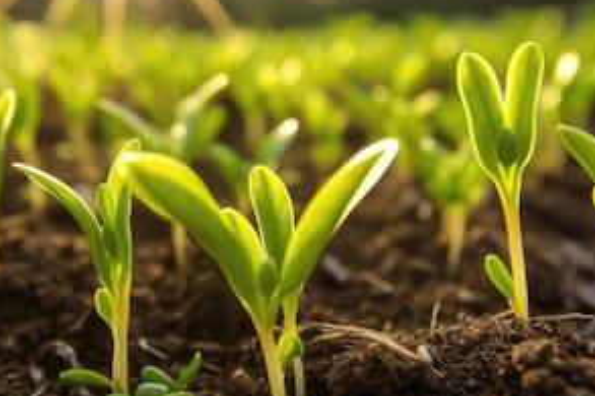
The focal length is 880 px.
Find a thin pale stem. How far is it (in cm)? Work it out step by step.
Location: (516, 254)
Endpoints: (516, 189), (522, 319)
Span in pixels = sqrt((522 - 516)**2 + (319 - 189)**2) = 130 px
Actual span ~ 2.6 cm
Distance from the camera = focal length * actual span / span in pixels = 880 * 2.6 / 130 = 17.6 cm
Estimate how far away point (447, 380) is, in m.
0.157
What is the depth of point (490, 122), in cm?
16.9
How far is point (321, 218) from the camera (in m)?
0.143
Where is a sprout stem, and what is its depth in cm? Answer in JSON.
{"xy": [297, 360], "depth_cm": 15.7}
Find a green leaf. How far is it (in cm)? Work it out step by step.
Location: (332, 212)
Endpoints: (279, 299), (384, 139)
Span in pixels = sqrt((384 - 279)**2 + (299 - 139)**2) = 191 px
Actual span ~ 3.1 cm
Distance from the camera = focal length * actual span / span in pixels = 880 * 3.1 / 191 = 14.3 cm
